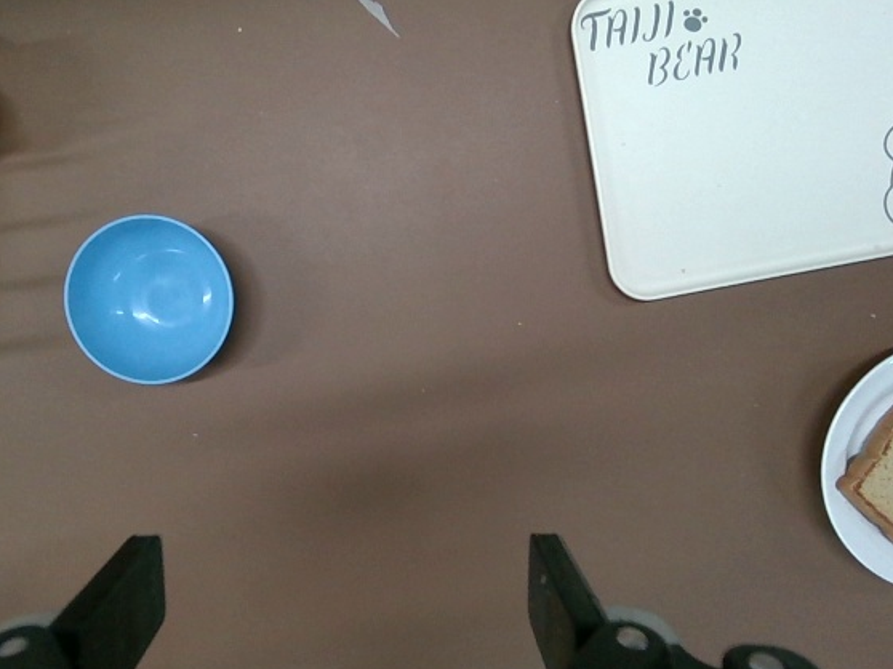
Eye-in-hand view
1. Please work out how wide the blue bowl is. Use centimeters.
13.2 cm
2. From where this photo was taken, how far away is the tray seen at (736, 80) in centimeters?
51.9 cm
